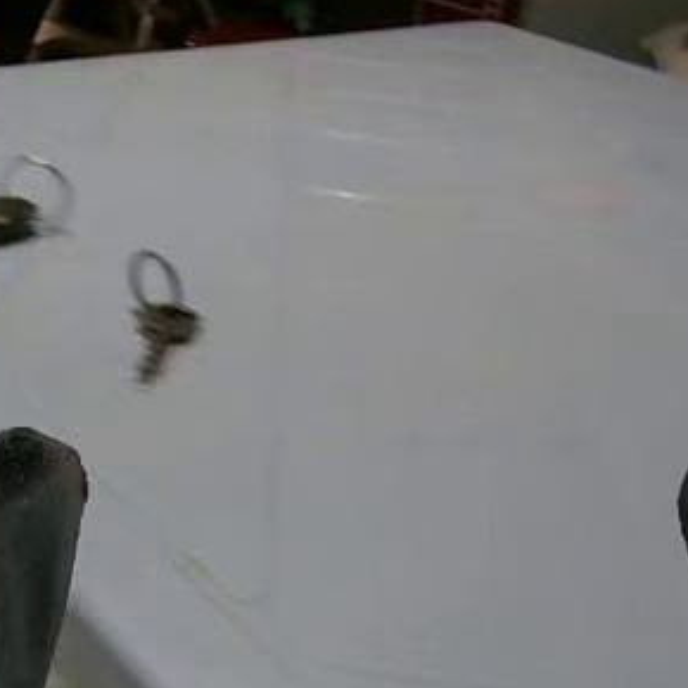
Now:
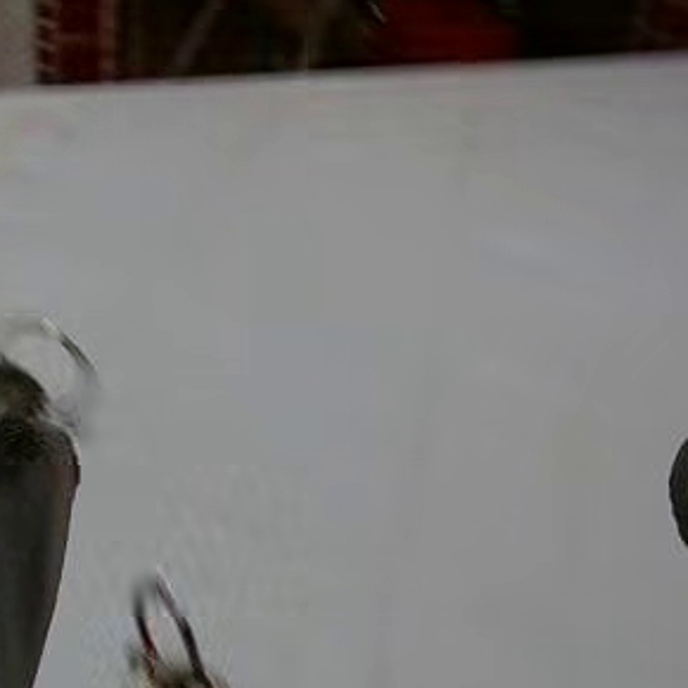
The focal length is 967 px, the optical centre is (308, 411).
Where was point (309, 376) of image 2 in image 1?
[205, 199]
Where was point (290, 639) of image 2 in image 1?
[225, 299]
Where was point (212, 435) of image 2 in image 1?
[150, 227]
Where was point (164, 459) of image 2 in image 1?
[123, 238]
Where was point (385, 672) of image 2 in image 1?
[285, 307]
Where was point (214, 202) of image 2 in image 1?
[111, 124]
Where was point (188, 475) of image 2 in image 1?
[141, 244]
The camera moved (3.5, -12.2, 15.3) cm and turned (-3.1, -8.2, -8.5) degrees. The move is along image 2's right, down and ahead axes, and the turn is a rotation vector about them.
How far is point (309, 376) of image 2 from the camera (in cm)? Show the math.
Match in image 1: (205, 199)
Lens distortion: small
Without the rotation = (205, 199) rotated by (3.1, 8.2, 8.5) degrees = (380, 141)
Shift in y = 141 - 376 = -235 px
Pixels from centre = 141 - 411 = -270 px
Depth = (focal length · move down - pixels from centre · move ahead) / shift = (967 · (-12.2) - (-270) · 15.3) / (-235) = (-11797.4 - (-4131)) / (-235) = -7666.4 / (-235) = 32.6 cm
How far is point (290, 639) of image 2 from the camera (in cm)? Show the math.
Match in image 1: (225, 299)
Lens distortion: small
Without the rotation = (225, 299) rotated by (3.1, 8.2, 8.5) degrees = (385, 245)
Shift in y = 245 - 639 = -394 px
Pixels from centre = 245 - 411 = -166 px
Depth = (focal length · move down - pixels from centre · move ahead) / shift = (967 · (-12.2) - (-166) · 15.3) / (-394) = (-11797.4 - (-2539.8)) / (-394) = -9257.6 / (-394) = 23.5 cm
